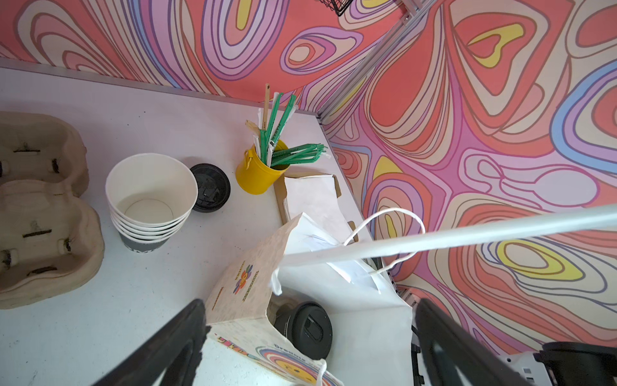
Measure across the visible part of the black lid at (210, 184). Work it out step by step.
True size ≈ 9.3 cm
Opposite edges: (209, 164), (212, 211)
Size in pixels = √((212 - 209)² + (211 - 164)²) = 47 px
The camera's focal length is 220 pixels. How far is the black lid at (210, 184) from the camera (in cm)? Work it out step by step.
Depth = focal length · true size / size in pixels = 220 · 9.3 / 47 = 43.5 cm
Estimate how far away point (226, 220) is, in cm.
47.5
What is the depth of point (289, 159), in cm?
48.8
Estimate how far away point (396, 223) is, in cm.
77.9
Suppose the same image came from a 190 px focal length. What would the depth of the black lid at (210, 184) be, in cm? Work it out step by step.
Depth = focal length · true size / size in pixels = 190 · 9.3 / 47 = 37.6 cm
